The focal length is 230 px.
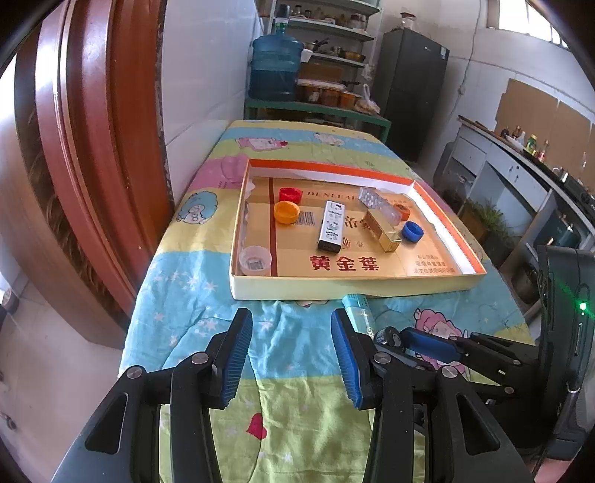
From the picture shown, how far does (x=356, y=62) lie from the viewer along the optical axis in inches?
60.47

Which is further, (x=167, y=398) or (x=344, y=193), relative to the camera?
(x=344, y=193)

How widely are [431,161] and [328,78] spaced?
5.338 ft

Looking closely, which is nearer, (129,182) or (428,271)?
(129,182)

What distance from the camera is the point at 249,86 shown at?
37.59 inches

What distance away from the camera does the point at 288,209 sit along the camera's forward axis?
27.4 centimetres

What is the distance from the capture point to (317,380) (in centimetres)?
15.1

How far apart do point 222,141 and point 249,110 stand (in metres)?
0.711

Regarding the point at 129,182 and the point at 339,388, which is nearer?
the point at 339,388

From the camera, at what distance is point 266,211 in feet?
0.901

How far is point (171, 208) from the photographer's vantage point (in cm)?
29.4

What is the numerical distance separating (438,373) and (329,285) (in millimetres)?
125

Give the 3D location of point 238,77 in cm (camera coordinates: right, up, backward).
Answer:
(-20.8, 67.6, -66.6)

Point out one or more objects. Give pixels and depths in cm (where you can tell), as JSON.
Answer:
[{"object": "teal box", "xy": [357, 312], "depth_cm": 18.7}, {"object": "small clear cup", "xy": [255, 260]}, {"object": "water jug", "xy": [277, 70]}]

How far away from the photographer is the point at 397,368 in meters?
0.069

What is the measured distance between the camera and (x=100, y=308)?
0.364 meters

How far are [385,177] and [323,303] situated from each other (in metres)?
0.275

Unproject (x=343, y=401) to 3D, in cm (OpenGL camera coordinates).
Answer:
(3.7, -10.8, -14.1)
